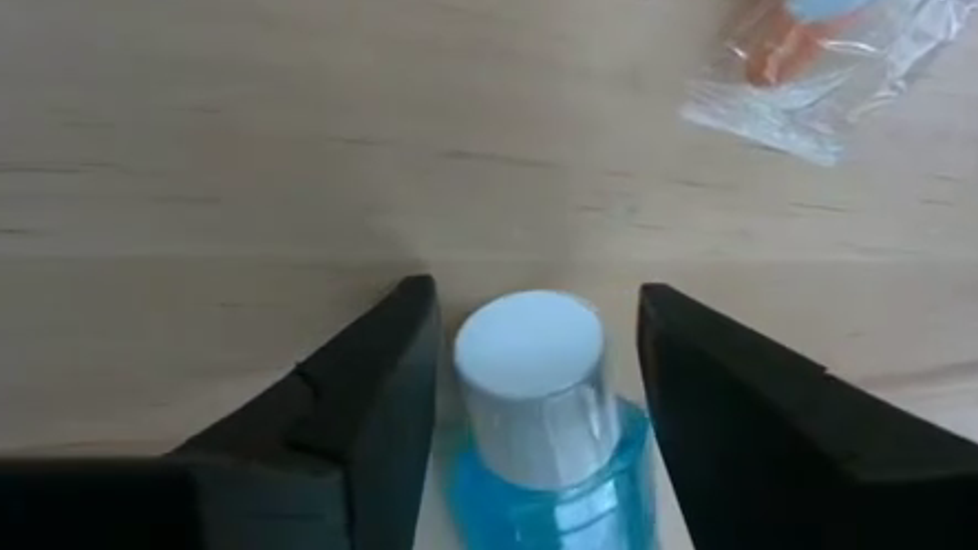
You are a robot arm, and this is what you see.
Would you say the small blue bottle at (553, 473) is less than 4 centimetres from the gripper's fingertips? Yes.
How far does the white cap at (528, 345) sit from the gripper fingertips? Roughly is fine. 1 centimetre.
